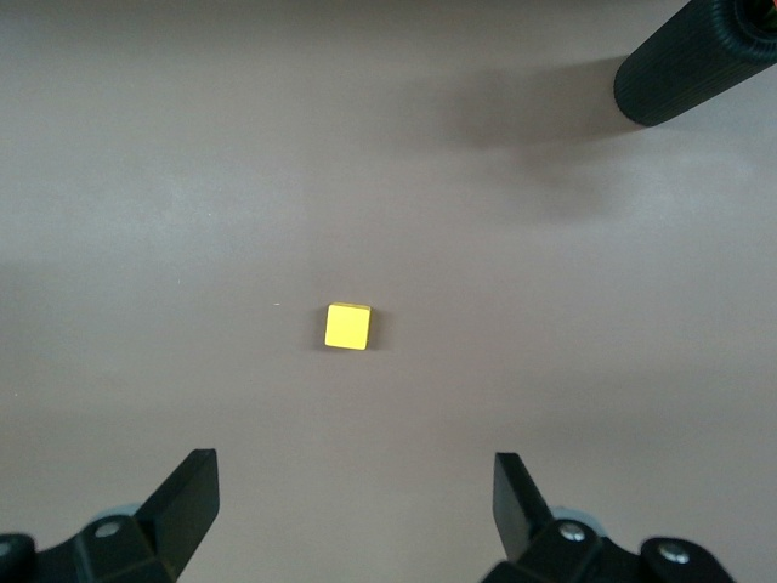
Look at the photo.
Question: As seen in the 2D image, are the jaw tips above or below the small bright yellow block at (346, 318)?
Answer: The jaw tips appear below the small bright yellow block at (346, 318) in the 2D image.

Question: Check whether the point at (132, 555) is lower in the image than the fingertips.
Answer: Yes.

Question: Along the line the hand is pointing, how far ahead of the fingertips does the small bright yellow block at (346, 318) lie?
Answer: The small bright yellow block at (346, 318): 401 mm.

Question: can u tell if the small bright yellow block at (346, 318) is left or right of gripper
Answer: Left, judging by the image.

